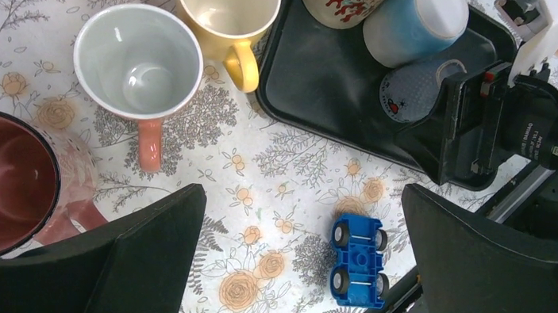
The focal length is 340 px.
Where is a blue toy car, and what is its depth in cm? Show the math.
Position in the image: (359, 282)
Opposite edges: (359, 306), (362, 217)
Apparent size = √((362 - 359)² + (306 - 217)²) = 89 px
True size ≈ 9.4 cm
Distance from the camera = focal length · true size / apparent size = 340 · 9.4 / 89 = 35.9 cm
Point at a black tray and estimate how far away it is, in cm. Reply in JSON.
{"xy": [321, 73], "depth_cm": 39.7}
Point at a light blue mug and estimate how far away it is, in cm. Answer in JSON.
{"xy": [414, 25], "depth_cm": 34.9}
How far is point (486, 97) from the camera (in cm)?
26.7
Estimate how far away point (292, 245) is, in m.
0.373
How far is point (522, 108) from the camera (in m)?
0.265
